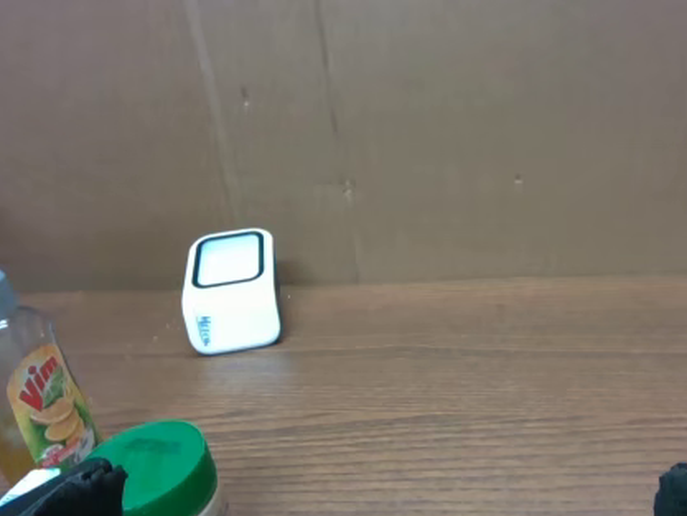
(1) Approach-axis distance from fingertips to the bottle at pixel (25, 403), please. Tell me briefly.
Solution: Estimated 0.194 m.
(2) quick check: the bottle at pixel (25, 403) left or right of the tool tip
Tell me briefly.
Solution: left
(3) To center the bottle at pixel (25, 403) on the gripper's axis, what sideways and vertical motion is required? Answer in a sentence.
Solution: It's 0.234 m left and 0.124 m down.
